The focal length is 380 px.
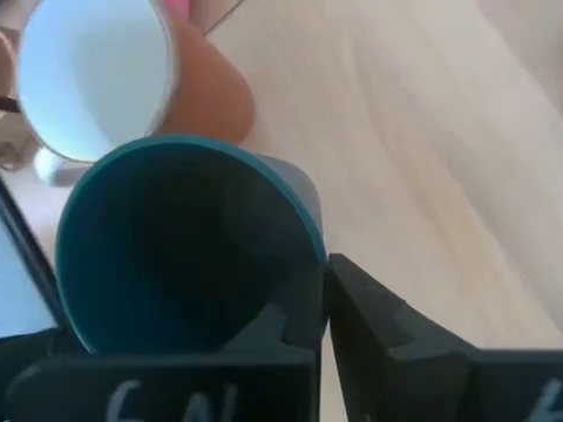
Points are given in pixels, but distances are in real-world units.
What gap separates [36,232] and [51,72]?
302 millimetres

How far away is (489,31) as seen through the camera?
0.268 meters

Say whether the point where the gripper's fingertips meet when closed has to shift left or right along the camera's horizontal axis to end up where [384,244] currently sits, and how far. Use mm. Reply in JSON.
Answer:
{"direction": "right", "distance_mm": 57}

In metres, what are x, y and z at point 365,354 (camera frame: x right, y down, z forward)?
(0.015, 0.026, 0.068)

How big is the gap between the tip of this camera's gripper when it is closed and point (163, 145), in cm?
6.0

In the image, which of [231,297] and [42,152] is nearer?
[231,297]

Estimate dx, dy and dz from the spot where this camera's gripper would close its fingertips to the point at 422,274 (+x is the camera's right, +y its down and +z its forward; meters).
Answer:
(0.082, 0.025, 0.146)

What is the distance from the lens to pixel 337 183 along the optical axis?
0.886 ft

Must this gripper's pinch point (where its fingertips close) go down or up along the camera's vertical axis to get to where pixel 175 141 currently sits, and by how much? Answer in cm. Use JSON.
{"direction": "up", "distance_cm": 3.7}

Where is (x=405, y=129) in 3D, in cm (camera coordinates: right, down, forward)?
(8.3, -5.5, 25.2)

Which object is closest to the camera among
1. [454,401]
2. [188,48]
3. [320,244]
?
[454,401]

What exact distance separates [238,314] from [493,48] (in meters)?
0.259

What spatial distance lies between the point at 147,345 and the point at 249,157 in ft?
0.249

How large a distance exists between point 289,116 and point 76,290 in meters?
0.195

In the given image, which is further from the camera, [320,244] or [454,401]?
[320,244]

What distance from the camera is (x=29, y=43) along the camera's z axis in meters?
0.191

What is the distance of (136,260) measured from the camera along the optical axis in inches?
5.66

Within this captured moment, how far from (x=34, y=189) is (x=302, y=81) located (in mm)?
333

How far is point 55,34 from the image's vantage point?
18.6cm

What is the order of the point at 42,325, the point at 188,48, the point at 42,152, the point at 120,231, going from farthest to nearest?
the point at 42,325 > the point at 42,152 > the point at 188,48 > the point at 120,231

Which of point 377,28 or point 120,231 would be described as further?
point 377,28

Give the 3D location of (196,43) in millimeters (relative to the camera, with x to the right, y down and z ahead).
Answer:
(-43, -85, 195)

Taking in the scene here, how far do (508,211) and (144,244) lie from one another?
252 millimetres

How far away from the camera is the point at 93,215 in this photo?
0.124 meters

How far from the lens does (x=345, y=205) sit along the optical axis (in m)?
0.269

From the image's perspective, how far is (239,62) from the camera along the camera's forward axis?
286mm

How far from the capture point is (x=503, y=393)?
3.4 centimetres
